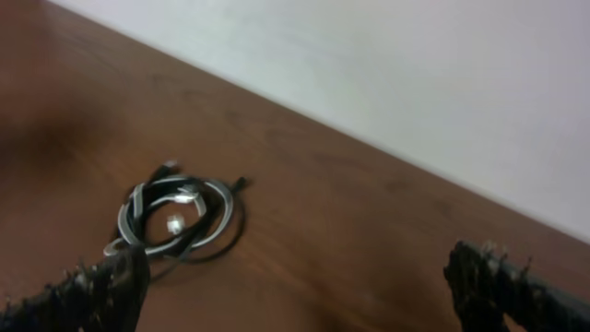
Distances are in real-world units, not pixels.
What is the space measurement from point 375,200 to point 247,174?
0.701ft

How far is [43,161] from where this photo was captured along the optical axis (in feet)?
1.403

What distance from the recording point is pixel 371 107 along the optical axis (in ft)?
1.847

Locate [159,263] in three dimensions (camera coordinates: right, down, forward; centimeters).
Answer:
(-15.8, 11.7, 35.3)

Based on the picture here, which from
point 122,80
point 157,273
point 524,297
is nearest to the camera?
point 524,297

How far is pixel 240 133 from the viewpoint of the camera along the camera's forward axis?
21.85 inches

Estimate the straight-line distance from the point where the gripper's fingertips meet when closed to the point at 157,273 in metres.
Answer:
0.308

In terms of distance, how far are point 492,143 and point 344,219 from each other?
0.289 m

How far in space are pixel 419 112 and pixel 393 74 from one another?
0.271 feet

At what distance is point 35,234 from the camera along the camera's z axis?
13.79 inches

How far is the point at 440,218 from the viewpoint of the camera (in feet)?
1.604

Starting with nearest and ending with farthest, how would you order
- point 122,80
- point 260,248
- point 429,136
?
point 260,248
point 429,136
point 122,80

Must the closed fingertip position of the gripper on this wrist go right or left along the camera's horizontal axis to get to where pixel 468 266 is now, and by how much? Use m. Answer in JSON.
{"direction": "right", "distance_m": 0.050}

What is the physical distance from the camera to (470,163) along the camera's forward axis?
0.537 meters

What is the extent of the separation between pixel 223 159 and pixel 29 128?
30.7 centimetres

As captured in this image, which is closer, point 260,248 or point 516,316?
point 516,316

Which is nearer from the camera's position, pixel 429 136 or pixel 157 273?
pixel 157 273

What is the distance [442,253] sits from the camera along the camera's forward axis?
438 millimetres

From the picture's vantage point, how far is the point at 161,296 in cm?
32.7

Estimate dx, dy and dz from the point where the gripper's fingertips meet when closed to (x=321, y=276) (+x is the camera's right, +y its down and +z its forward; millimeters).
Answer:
(37, 107, 283)

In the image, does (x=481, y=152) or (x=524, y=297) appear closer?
(x=524, y=297)

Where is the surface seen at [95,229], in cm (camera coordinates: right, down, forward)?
(-24.5, 8.0, 36.9)

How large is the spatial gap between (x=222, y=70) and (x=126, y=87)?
0.659 ft

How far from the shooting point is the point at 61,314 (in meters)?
0.060

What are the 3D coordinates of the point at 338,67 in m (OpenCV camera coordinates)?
(0.086, -0.178, 0.550)

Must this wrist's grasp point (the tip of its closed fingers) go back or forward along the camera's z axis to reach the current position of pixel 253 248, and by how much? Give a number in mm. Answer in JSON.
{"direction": "forward", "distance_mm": 294}

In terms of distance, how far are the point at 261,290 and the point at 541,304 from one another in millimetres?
326
